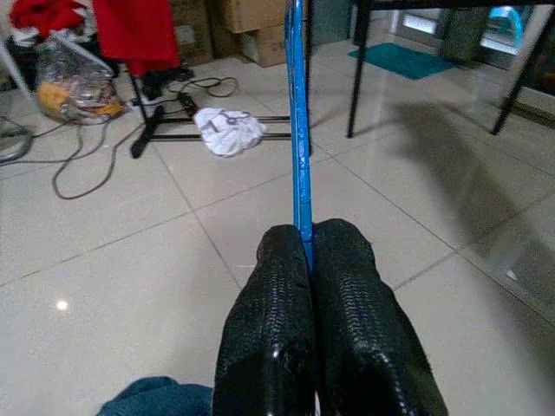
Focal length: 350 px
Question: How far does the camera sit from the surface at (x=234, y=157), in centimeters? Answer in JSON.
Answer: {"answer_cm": 123.9}

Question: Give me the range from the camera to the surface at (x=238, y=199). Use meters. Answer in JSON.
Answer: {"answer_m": 1.080}

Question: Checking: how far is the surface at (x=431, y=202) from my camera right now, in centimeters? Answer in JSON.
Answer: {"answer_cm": 102.6}

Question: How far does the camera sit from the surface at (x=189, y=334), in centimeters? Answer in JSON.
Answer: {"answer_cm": 78.6}

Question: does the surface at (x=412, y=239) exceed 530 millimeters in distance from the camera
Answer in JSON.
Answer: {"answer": true}

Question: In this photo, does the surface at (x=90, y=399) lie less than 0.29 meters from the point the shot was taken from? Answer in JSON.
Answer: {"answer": false}

